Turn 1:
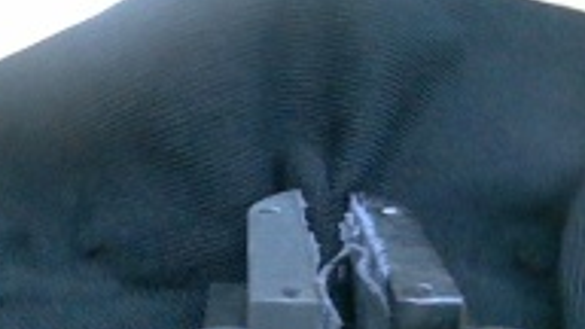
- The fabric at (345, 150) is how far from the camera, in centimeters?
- Approx. 10.5 centimeters.
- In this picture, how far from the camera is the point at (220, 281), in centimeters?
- Approx. 9.7 centimeters.
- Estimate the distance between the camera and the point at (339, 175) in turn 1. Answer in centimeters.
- Approx. 10.4 centimeters.
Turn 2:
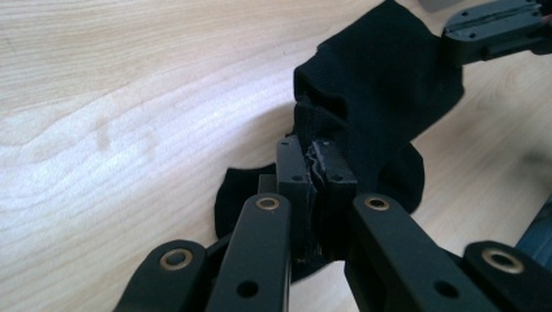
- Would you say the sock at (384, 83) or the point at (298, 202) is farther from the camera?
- The sock at (384, 83).
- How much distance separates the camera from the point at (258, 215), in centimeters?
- Approx. 7.0 centimeters.
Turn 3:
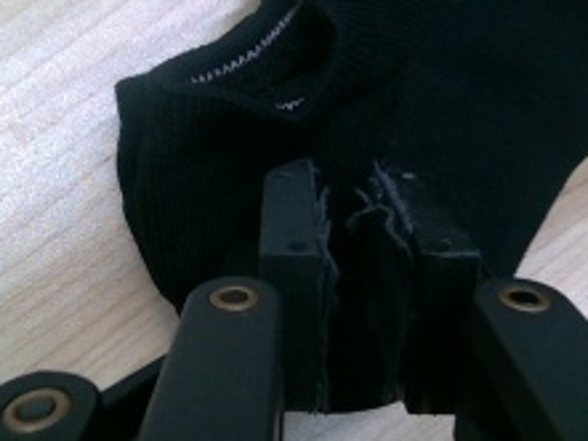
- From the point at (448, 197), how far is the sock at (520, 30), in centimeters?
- Approx. 4.1 centimeters.
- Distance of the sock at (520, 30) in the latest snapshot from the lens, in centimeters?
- Approx. 12.0 centimeters.
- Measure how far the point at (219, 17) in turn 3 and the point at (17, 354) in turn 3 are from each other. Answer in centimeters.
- Approx. 7.5 centimeters.
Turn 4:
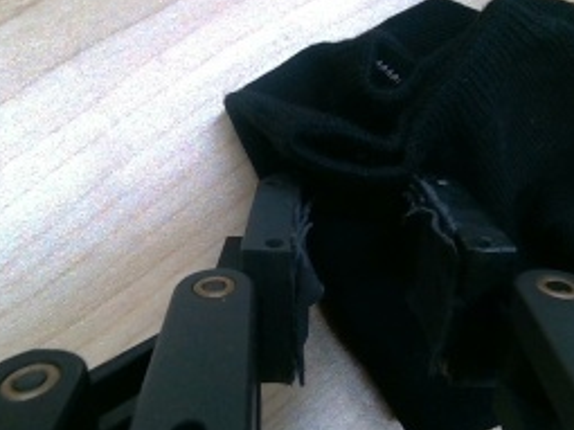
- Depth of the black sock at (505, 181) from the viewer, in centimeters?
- Approx. 8.7 centimeters.
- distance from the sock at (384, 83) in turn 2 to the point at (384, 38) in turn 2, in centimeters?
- Approx. 2.4 centimeters.
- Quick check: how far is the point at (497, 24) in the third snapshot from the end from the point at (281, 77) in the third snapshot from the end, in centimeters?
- Approx. 12.5 centimeters.
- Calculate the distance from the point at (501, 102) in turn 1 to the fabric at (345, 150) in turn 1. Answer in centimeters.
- Approx. 2.8 centimeters.
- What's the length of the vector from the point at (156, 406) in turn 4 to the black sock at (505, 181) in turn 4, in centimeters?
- Approx. 6.9 centimeters.
